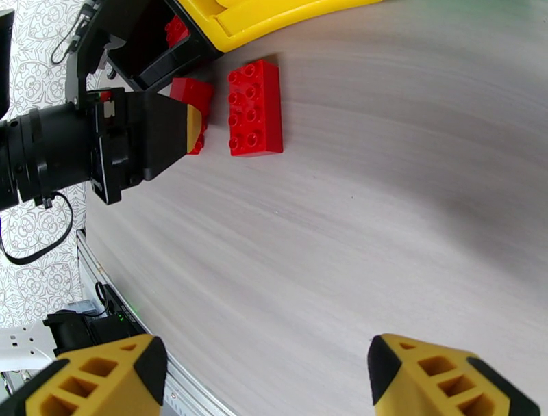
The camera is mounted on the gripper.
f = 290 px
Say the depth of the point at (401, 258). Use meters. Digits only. 0.149
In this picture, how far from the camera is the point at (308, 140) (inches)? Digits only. 7.1
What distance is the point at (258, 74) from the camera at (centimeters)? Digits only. 17.6
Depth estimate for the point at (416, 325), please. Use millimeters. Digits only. 144
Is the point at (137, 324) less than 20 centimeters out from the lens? no
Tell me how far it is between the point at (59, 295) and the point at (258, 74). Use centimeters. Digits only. 72.5
